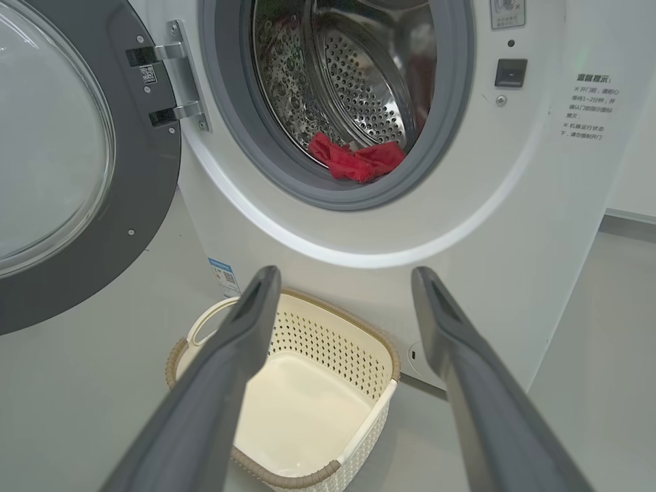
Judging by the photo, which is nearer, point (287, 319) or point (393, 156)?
point (393, 156)

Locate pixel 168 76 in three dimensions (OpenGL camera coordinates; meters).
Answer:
(-0.192, 0.204, -0.402)

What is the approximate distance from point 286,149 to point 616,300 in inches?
26.27

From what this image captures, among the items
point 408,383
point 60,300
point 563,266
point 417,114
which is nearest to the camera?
point 563,266

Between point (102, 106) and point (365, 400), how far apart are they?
0.493m

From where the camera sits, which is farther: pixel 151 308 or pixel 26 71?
pixel 151 308

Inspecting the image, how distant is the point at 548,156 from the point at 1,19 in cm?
46.4

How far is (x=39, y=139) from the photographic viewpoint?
320 millimetres

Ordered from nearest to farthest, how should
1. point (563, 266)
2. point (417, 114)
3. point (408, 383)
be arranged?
1. point (563, 266)
2. point (408, 383)
3. point (417, 114)

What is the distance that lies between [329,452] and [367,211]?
12.62 inches

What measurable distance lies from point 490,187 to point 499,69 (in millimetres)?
98

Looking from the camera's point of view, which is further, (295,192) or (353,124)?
(353,124)

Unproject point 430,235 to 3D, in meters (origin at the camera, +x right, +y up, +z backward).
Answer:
(0.111, 0.012, -0.366)

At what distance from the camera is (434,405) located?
0.487 m

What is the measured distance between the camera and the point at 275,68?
583 millimetres

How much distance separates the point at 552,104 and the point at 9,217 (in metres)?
0.484

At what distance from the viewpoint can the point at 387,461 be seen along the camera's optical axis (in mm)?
433

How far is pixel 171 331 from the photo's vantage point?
25.86 inches

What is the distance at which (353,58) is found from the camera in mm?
650

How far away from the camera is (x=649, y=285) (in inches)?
25.31

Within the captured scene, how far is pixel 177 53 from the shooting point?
1.313 feet

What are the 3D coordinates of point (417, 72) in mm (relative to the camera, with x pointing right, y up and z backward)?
(162, 313, -602)

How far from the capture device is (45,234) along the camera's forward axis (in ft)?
1.147
